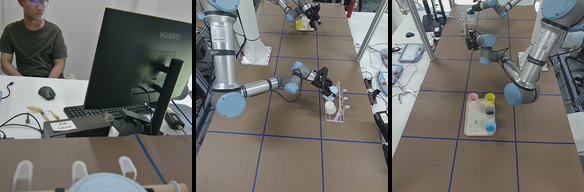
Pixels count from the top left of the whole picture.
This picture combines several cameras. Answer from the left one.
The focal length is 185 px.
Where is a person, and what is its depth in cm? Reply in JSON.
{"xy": [33, 40], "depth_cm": 138.7}
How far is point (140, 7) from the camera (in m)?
1.873
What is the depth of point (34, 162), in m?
0.429
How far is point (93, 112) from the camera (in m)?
0.830
